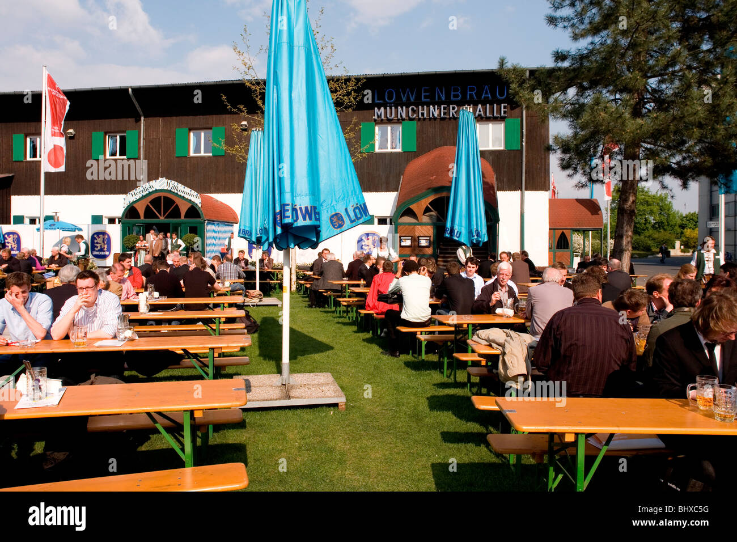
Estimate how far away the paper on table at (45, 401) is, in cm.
331.1
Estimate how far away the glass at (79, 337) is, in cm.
485.5
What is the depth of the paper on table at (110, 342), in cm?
497.7
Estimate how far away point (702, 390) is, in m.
3.229
